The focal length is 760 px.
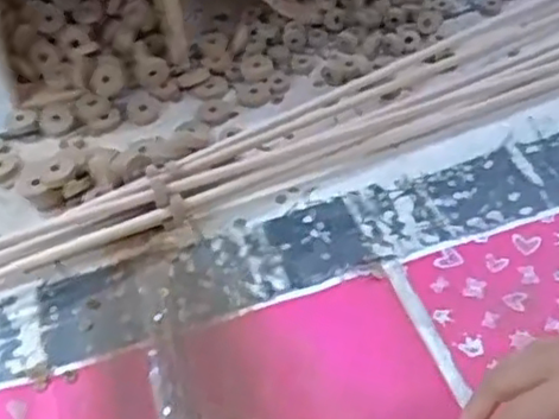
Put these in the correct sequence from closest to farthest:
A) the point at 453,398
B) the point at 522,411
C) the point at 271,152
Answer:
the point at 522,411 → the point at 453,398 → the point at 271,152

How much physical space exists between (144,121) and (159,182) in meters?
0.15

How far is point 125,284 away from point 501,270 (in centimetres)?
30.9

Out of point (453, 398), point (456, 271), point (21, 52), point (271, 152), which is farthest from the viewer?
point (21, 52)

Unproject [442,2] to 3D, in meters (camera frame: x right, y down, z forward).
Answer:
(0.189, -0.240, 0.871)

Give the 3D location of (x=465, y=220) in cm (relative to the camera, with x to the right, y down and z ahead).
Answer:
(15.9, 0.9, 65.5)

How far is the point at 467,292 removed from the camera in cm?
60.5

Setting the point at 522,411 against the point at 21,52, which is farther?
the point at 21,52

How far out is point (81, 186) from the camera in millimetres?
707

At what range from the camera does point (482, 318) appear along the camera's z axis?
0.59 meters

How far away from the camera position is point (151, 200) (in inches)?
26.21

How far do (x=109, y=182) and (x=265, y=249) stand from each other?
16.0 cm

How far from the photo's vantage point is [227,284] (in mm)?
632

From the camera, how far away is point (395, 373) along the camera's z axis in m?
0.56

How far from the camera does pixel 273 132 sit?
0.74 metres

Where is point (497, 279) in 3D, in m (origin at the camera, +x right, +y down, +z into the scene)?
(0.172, 0.055, 0.608)

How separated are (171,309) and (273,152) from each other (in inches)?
7.27

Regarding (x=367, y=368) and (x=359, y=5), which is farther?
(x=359, y=5)

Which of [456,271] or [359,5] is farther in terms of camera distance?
[359,5]

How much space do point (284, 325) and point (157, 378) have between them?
10.4 cm

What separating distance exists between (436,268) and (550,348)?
0.20 metres

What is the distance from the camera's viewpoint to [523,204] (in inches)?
25.84

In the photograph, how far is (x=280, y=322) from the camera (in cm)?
60.1
